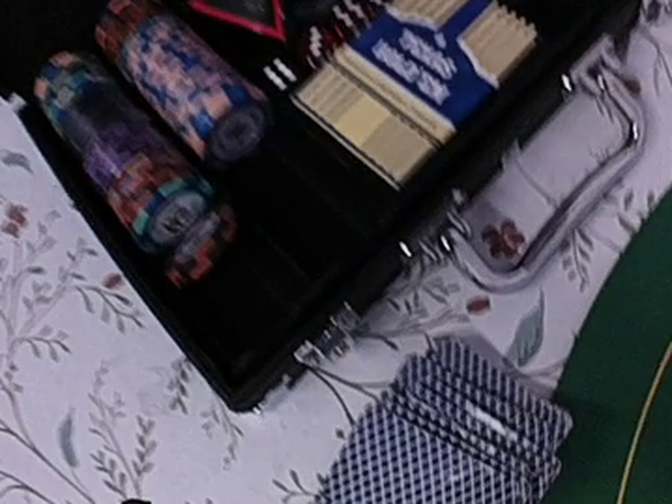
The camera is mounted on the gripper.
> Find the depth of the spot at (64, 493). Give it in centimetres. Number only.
26.7
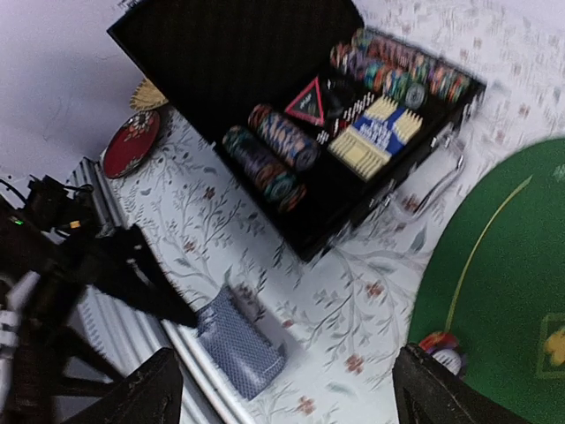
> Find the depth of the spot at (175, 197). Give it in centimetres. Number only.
42.3
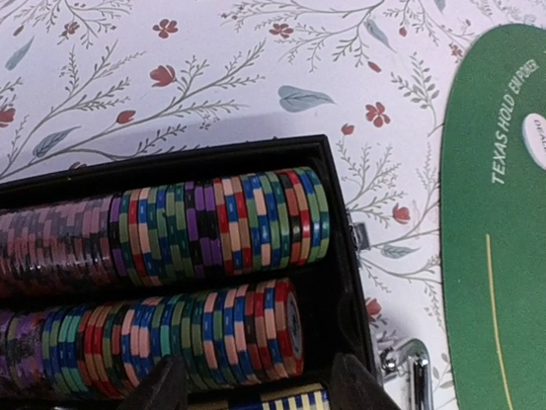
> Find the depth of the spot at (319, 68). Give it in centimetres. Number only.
19.1
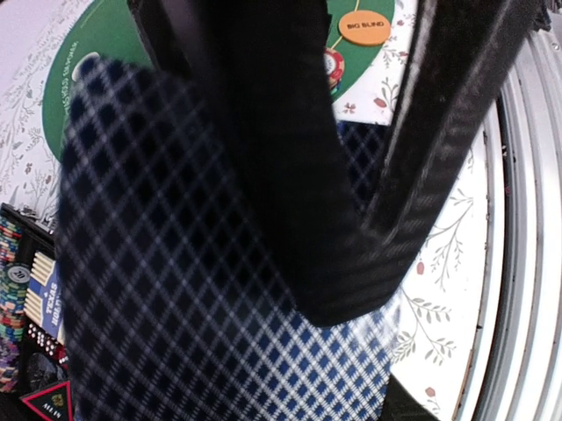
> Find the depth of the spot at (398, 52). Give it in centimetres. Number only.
22.5
